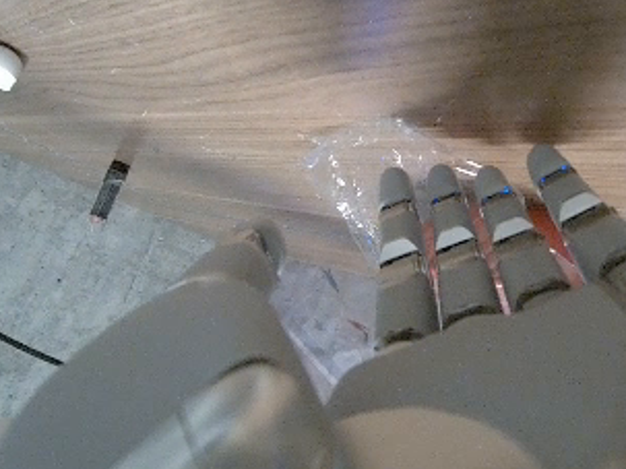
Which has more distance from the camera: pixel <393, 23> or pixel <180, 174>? pixel <180, 174>
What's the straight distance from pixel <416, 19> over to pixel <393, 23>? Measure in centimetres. 0.9
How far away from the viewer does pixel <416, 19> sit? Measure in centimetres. 14.5
